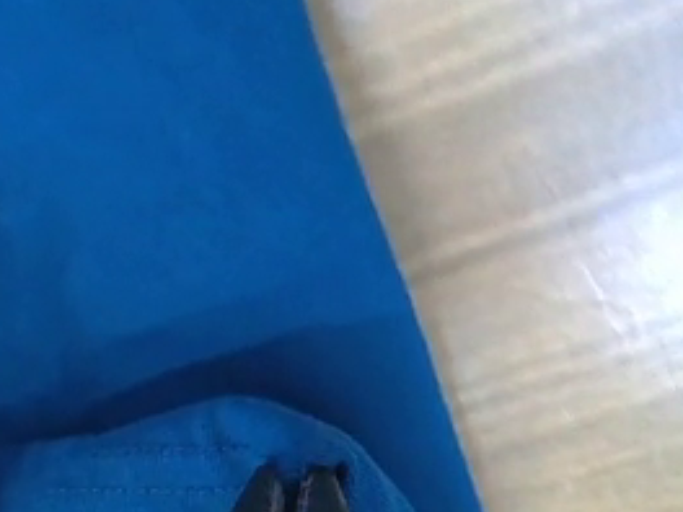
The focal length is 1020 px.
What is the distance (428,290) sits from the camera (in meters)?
0.185

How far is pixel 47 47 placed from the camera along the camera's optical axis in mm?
165

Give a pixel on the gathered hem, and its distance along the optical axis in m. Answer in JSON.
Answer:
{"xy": [120, 508], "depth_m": 0.161}

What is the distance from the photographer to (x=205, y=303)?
177mm

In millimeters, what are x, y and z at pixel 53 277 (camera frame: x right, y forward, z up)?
(-50, 177, -4)

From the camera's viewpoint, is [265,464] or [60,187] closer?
[265,464]

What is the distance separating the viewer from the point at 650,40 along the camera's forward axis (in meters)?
0.169

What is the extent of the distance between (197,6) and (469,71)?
46 mm

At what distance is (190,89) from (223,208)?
20 mm

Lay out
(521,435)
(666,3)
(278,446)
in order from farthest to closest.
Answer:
1. (521,435)
2. (666,3)
3. (278,446)

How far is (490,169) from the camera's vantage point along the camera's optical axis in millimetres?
178

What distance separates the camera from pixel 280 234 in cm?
17.3

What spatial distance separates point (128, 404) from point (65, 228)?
0.034 m

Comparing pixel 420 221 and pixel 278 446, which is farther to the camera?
pixel 420 221

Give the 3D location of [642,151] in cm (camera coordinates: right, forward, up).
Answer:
(5.1, 17.5, 1.7)

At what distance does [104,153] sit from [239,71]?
0.026 m

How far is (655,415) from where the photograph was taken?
0.190 m

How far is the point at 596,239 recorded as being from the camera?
0.180 metres
